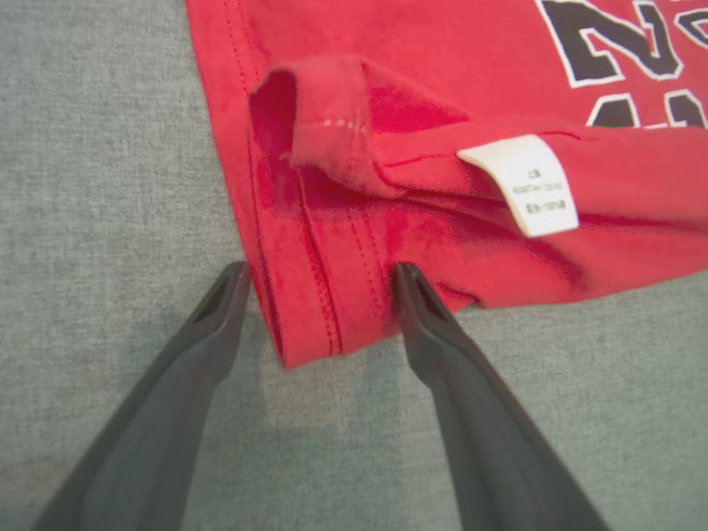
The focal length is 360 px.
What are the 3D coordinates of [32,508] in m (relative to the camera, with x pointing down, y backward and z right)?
(0.062, -0.080, -0.080)

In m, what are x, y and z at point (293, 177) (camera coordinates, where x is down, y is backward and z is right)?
(-0.026, -0.104, -0.017)

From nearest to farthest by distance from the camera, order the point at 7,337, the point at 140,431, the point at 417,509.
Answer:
the point at 140,431
the point at 7,337
the point at 417,509

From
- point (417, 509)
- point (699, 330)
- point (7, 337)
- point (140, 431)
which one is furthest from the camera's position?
point (699, 330)

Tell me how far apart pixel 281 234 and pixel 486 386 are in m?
0.06

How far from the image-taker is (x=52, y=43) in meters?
0.09

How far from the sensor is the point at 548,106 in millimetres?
145

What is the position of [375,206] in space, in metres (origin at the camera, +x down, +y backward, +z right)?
(-0.018, -0.110, 0.007)

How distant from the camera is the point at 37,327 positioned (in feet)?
0.27

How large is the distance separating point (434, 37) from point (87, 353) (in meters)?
0.15

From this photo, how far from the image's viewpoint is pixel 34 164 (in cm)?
8.5

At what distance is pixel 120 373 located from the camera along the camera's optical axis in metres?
0.09

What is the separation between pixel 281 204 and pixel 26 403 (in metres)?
0.08

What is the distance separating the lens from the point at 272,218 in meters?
0.10

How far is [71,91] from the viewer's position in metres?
0.09

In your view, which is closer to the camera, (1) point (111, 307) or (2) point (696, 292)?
(1) point (111, 307)

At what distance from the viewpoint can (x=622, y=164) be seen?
0.415 ft

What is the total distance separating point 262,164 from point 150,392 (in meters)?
0.07

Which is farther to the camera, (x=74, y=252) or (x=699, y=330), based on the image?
(x=699, y=330)

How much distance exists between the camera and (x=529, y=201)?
0.09 metres

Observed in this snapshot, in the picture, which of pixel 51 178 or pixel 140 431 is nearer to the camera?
pixel 140 431

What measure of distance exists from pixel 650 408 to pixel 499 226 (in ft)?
0.35

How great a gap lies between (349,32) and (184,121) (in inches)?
2.47
